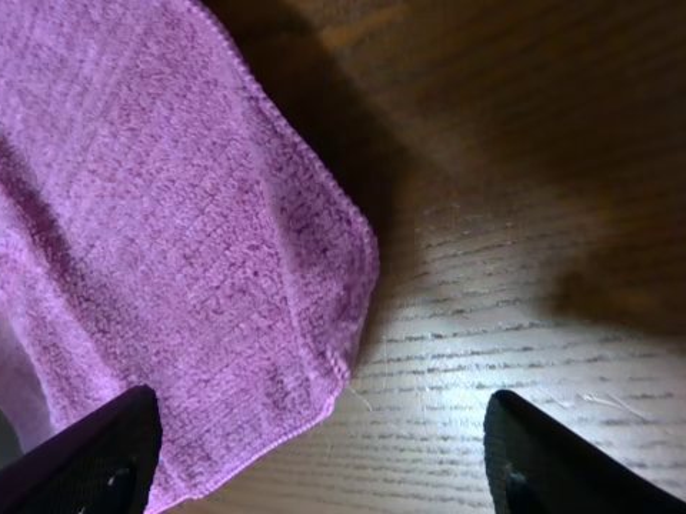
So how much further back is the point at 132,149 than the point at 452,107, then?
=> around 4.8 centimeters
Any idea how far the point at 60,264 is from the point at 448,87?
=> around 17.1 centimeters
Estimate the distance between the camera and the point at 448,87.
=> around 11.1 centimeters
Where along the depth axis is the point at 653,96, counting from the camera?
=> around 9.4 centimeters
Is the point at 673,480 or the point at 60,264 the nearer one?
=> the point at 673,480
